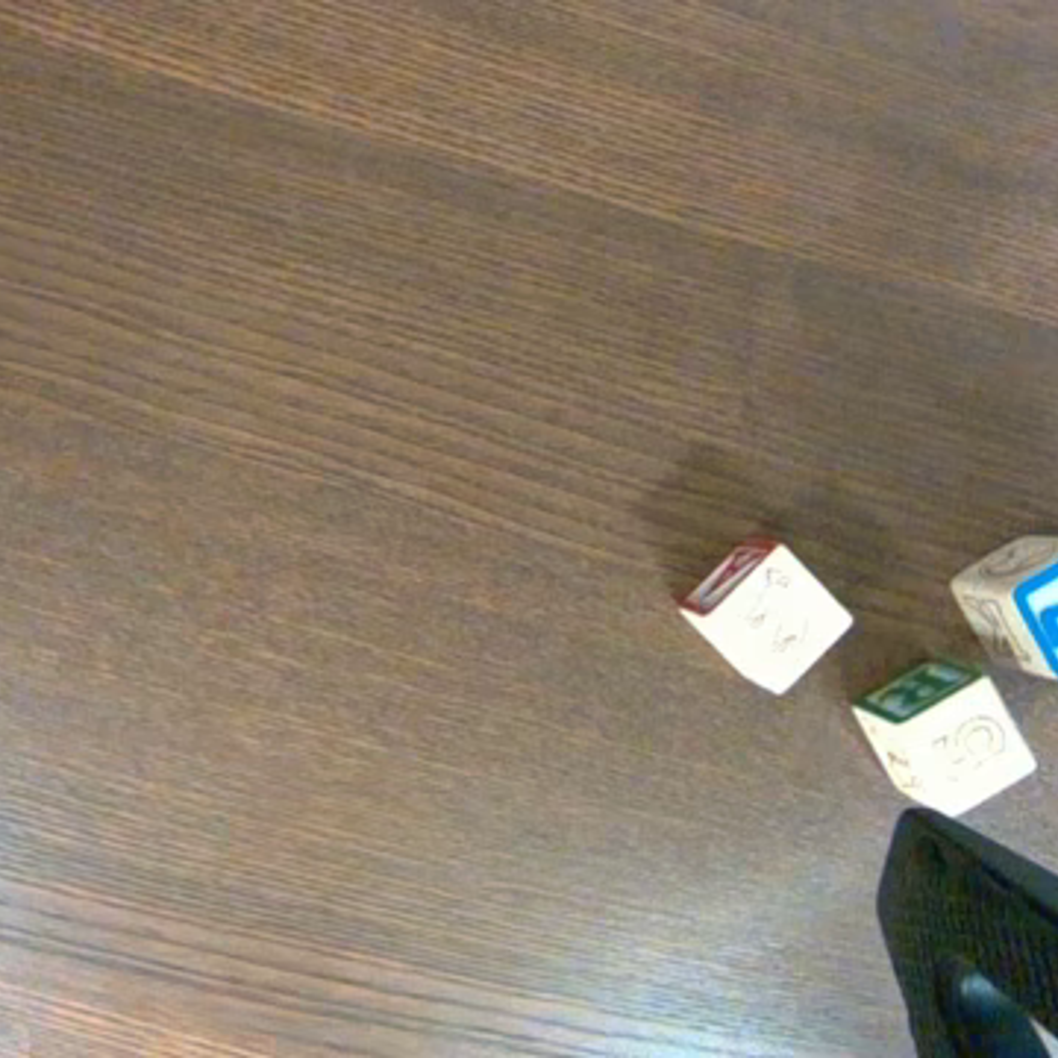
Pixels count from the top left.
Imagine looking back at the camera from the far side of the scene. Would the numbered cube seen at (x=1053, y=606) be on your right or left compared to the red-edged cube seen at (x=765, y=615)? left
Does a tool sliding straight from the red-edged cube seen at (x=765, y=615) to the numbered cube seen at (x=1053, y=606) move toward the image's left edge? no
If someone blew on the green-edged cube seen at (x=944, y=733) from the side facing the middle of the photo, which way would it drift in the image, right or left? right
